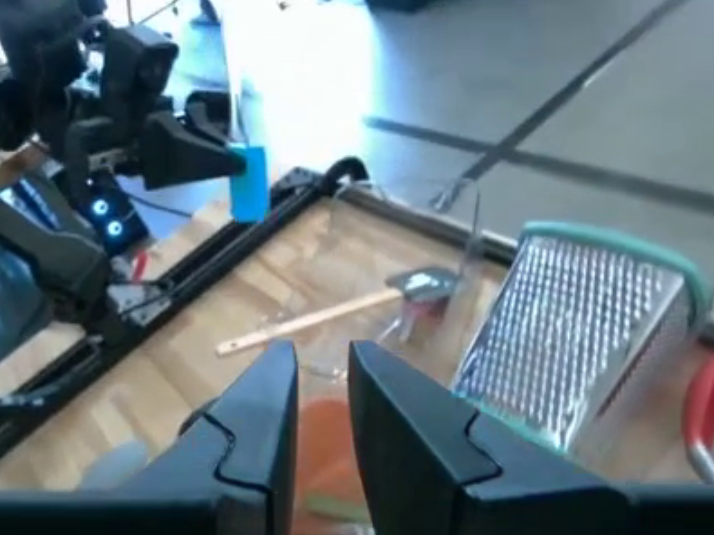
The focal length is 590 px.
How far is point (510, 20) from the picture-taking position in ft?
10.01

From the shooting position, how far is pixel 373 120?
9.059 feet

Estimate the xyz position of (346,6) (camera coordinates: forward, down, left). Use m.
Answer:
(3.965, -1.748, 0.082)

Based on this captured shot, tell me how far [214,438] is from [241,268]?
0.77m

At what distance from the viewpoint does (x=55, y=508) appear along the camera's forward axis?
3.3 cm

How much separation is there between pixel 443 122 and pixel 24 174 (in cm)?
168.8

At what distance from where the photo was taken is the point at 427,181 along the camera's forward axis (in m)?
2.30

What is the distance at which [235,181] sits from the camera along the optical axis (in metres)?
0.45

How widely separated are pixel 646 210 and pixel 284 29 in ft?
9.54

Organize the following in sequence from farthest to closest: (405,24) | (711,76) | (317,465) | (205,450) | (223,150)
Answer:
(405,24) → (711,76) → (317,465) → (223,150) → (205,450)

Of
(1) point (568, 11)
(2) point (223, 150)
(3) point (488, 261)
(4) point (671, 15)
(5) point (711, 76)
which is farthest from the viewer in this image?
(1) point (568, 11)

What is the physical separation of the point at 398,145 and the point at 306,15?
2.03 m

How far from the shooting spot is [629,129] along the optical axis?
218.2 cm

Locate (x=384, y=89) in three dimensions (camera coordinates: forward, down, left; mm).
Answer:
(2950, -877, -125)

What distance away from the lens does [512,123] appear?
2410 mm

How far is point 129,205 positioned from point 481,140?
148.4cm

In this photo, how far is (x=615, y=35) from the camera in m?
2.66

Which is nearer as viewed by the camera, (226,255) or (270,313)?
(270,313)

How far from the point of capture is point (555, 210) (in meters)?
1.99

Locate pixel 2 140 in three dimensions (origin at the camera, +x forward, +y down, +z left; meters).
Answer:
(0.489, -0.115, 0.317)

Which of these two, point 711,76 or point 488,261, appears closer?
point 488,261

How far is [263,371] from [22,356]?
868mm

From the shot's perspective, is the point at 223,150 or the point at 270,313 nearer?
the point at 223,150
